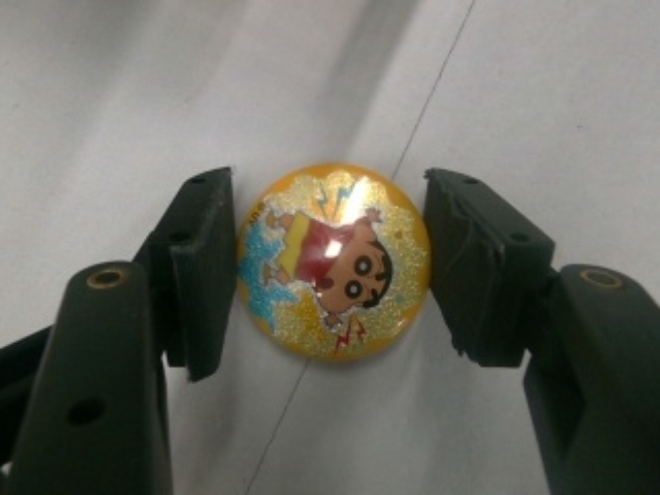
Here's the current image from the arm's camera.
the round yellow badge seen at (333, 260) camera distance: 4 inches
depth to the surface at (271, 56): 4 inches
the surface at (623, 295) distance from viewpoint: 3 inches
farther target (the surface at (40, 128), the surface at (531, 324)): the surface at (40, 128)
the surface at (178, 122) depth from viewpoint: 4 inches
estimated 3D distance, the surface at (178, 122) to the round yellow badge seen at (333, 260): 2 inches
